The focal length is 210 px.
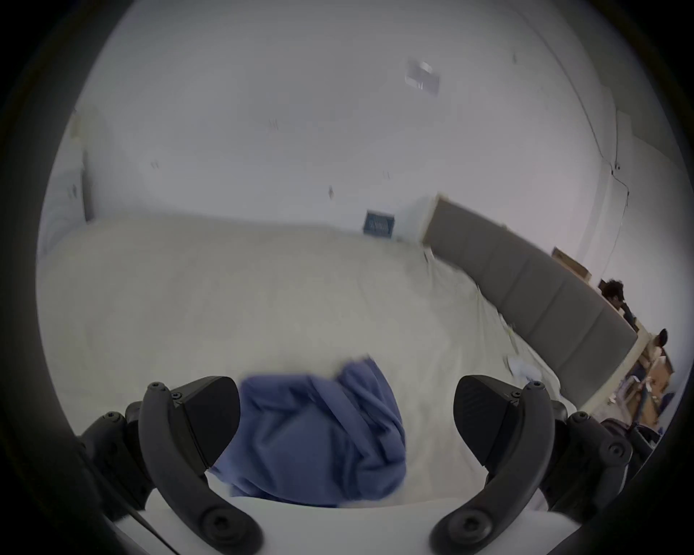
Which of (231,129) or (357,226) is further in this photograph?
(357,226)

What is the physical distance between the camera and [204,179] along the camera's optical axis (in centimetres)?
75.7

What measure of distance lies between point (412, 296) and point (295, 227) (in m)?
0.58

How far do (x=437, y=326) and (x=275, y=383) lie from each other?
42.8 centimetres

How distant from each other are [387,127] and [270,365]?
1092 millimetres

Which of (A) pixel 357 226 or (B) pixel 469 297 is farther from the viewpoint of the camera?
(A) pixel 357 226

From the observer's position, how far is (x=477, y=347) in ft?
1.50

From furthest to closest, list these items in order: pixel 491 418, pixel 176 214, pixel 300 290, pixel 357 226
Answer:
pixel 357 226, pixel 176 214, pixel 300 290, pixel 491 418

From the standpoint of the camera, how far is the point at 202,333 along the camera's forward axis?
1.006ft

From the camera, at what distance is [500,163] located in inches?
41.15

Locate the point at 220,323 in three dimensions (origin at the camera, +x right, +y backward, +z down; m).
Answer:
(-0.245, -0.340, 0.086)

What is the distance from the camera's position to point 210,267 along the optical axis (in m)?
0.47

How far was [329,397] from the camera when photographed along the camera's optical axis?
212 millimetres

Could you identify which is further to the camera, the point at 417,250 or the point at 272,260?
the point at 417,250

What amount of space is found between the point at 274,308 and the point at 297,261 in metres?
0.22

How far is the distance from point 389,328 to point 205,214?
3.290ft

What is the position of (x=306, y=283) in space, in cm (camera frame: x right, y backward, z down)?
(-10.7, -52.7, 1.4)

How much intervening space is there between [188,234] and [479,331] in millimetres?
1009

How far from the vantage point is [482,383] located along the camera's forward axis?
2.46 inches

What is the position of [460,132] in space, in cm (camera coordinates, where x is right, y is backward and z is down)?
(66.6, -88.9, -86.7)

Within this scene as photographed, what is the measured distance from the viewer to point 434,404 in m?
0.31

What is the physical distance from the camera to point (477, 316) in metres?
0.57

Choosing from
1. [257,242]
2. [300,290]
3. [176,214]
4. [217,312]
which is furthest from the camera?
[176,214]
